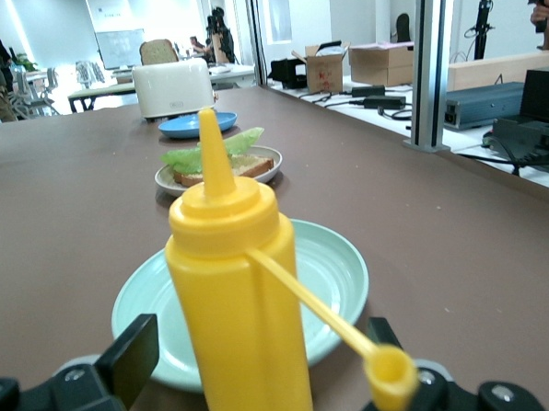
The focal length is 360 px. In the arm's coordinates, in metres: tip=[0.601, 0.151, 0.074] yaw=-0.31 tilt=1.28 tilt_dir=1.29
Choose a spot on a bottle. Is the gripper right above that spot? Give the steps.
Bottle: pixel (243, 317)
Where the gripper would land: (266, 324)
Offset right in the image ≈ -0.001 m
Offset up in the image ≈ -0.035 m
Image right, in the arm's axes = (cos(yaw), sin(yaw)) = (cos(-0.31), sin(-0.31)) = (0.952, -0.305)
Image up, in the arm's axes = (-sin(yaw), cos(yaw)) = (0.305, 0.952)
Move = offset right * image right + offset up * image up = -0.001 * (0.952, -0.305) + (-0.035) * (0.305, 0.952) = (-0.012, -0.033) m
New position = tip + move = (0.601, 0.151) + (-0.012, -0.033) = (0.589, 0.118) m
Distance to move = sqrt((-0.012)^2 + (-0.033)^2) = 0.035 m
Lined up (within 0.02 m)? 0.035 >= 0.02, so no
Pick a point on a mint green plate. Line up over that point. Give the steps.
Mint green plate: pixel (331, 266)
Where the gripper would land: (266, 324)
Offset right in the image ≈ 0.042 m
Offset up in the image ≈ 0.135 m
Image right, in the arm's axes = (cos(yaw), sin(yaw)) = (cos(-0.31), sin(-0.31)) = (0.952, -0.305)
Image up, in the arm's axes = (-sin(yaw), cos(yaw)) = (0.305, 0.952)
Move = offset right * image right + offset up * image up = 0.042 * (0.952, -0.305) + 0.135 * (0.305, 0.952) = (0.081, 0.116) m
New position = tip + move = (0.601, 0.151) + (0.081, 0.116) = (0.682, 0.267) m
Distance to move = sqrt(0.081^2 + 0.116^2) = 0.141 m
Already lined up (within 0.02 m)? 0.141 >= 0.02, so no
